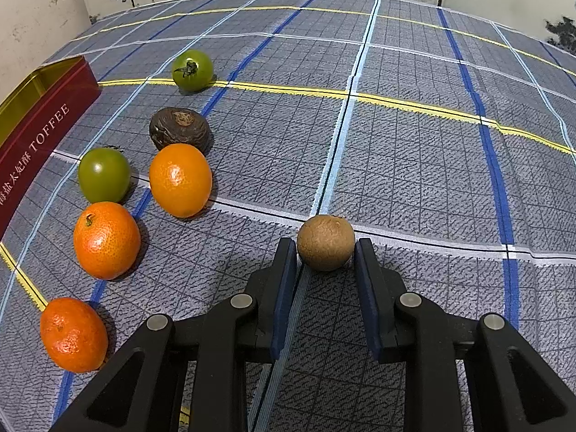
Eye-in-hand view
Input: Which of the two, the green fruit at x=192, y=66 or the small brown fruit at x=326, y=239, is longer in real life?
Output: green fruit
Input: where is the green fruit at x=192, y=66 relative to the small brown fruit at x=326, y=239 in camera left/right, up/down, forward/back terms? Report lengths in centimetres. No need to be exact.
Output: left 11, up 11 and forward 9
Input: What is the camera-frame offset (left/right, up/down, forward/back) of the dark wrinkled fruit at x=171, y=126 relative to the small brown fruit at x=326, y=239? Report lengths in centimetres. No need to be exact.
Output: left 9, up 5 and forward 4
